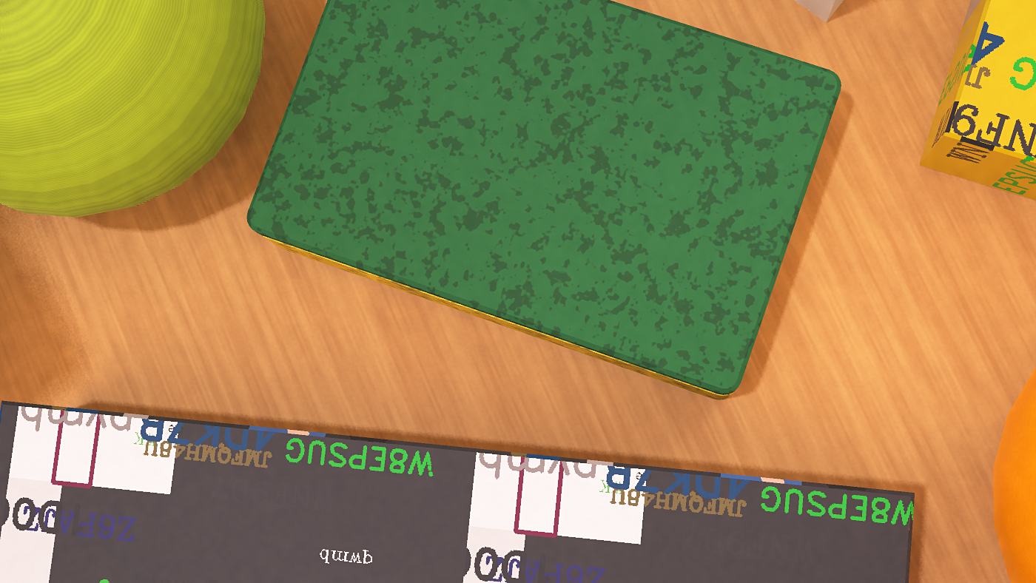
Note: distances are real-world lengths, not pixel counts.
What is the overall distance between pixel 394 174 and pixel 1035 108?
134 mm

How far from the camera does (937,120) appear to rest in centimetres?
33.0

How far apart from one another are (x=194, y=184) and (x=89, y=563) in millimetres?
95

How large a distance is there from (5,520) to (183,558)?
0.126 ft

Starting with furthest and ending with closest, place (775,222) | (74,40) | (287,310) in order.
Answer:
(287,310)
(775,222)
(74,40)

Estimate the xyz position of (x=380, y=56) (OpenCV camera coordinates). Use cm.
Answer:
(-3.0, -5.1, 32.6)

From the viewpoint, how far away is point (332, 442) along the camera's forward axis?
0.30 meters

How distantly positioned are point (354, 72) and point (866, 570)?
0.15m

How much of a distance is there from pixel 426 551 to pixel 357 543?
14 mm

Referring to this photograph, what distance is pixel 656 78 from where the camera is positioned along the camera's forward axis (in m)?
0.32

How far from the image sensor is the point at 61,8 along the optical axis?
28.2cm

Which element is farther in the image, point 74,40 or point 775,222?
point 775,222

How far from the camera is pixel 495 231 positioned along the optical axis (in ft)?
1.05

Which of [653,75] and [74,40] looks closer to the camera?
[74,40]

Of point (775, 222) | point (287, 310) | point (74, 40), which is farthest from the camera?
point (287, 310)

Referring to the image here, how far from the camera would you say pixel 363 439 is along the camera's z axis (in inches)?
11.95

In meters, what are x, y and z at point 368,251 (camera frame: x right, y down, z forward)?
(-0.032, -0.008, 0.321)

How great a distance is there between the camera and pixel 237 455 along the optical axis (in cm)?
30.5

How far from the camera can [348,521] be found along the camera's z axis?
301mm

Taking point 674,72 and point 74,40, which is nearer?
point 74,40

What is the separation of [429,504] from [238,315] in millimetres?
77

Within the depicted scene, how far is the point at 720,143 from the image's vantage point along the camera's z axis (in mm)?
317

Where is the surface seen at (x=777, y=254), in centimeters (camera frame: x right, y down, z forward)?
(5.4, -0.8, 31.3)
